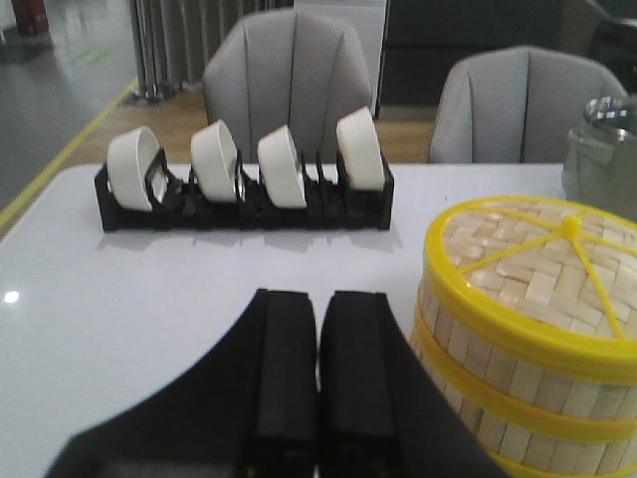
**Question:** Determine whether pixel [582, 191] or pixel [210, 253] is closer to the camera. Use a full sentence.
**Answer:** Of pixel [582, 191] and pixel [210, 253], the camera is closer to pixel [210, 253].

**Question:** Determine whether pixel [431, 287] or pixel [142, 166] is closer to the camera. Use a full sentence.
**Answer:** Of pixel [431, 287] and pixel [142, 166], the camera is closer to pixel [431, 287].

**Question:** Determine whether pixel [163, 263] or pixel [524, 80] is closer to the camera. Use a full sentence.
**Answer:** Of pixel [163, 263] and pixel [524, 80], the camera is closer to pixel [163, 263].

**Question:** What is the distance between the camera and pixel [138, 221]? Use a full sentence.
**Answer:** In camera coordinates, pixel [138, 221] has a depth of 678mm.

**Question:** So how far is pixel [431, 287] from pixel [582, 191]? Use a full sentence.
**Answer:** The Euclidean distance from pixel [431, 287] to pixel [582, 191] measures 468mm.

**Question:** need distance pixel [163, 263] to pixel [524, 80]
Use a full sentence.
**Answer:** The segment joining pixel [163, 263] and pixel [524, 80] has a length of 862mm.

